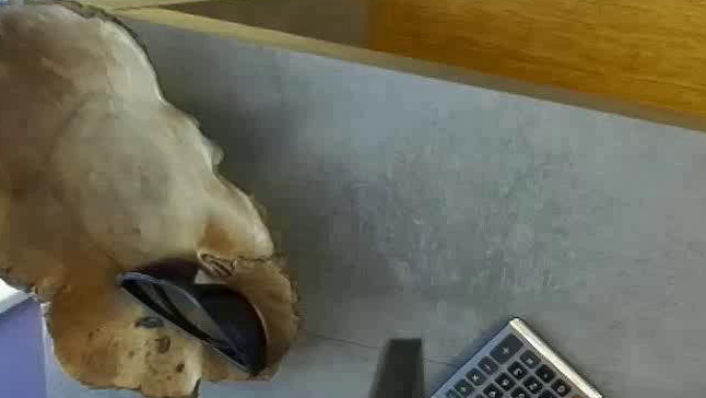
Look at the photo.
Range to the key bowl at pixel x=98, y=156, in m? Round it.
approximately 0.66 m
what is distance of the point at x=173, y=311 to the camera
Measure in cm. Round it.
approximately 64 cm
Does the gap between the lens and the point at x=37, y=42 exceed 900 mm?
no
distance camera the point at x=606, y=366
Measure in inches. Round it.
approximately 23 in
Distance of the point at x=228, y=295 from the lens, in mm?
approximately 625 mm
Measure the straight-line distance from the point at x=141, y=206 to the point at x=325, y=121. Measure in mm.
approximately 166 mm
